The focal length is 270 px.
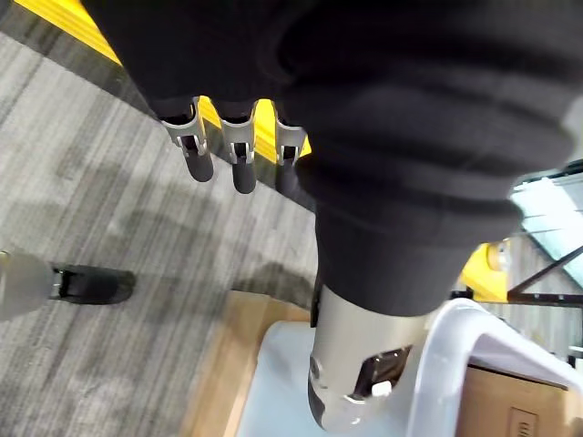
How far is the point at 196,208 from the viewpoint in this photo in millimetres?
591

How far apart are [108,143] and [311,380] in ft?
1.898

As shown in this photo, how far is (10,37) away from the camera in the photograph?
0.456m

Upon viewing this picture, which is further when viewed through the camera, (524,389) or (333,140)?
(524,389)

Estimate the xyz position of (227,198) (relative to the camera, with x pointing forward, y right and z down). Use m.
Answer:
(0.630, -0.161, -0.066)

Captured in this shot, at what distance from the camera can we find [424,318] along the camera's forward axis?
89 millimetres

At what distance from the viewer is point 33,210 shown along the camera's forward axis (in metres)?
0.452

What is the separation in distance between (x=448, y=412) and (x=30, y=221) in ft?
2.001

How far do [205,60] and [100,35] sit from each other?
1.801 feet

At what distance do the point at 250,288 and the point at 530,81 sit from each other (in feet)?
2.073

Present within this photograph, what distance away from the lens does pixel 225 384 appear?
504 millimetres

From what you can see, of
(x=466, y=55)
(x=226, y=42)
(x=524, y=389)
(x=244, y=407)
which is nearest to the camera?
(x=466, y=55)

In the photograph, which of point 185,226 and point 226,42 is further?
point 185,226

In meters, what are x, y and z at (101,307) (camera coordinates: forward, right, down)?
(0.486, -0.342, 0.138)

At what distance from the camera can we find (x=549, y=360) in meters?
0.253

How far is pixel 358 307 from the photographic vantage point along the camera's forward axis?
85 mm

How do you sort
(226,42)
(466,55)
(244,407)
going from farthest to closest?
(244,407), (226,42), (466,55)

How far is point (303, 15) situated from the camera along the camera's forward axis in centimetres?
5.2

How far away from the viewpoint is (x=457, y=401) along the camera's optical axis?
184mm

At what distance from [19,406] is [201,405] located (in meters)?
0.279

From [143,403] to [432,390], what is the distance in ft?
1.713

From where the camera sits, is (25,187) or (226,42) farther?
(25,187)

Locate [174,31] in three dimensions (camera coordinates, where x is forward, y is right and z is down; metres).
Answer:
(0.064, -0.028, -0.045)
